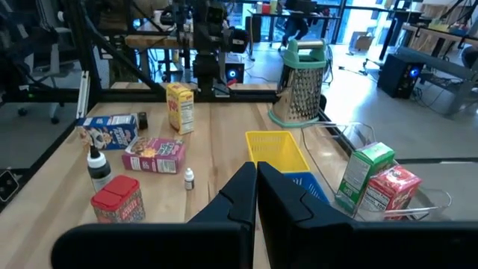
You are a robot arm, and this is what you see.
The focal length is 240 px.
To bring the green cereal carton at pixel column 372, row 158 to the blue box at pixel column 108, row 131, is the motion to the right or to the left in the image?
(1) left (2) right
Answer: 1
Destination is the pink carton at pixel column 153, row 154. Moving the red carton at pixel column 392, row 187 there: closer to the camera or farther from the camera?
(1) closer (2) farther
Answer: 2
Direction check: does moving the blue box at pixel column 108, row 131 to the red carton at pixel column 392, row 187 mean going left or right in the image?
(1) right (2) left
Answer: 1
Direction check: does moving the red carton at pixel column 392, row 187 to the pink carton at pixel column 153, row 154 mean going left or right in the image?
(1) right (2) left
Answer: 2
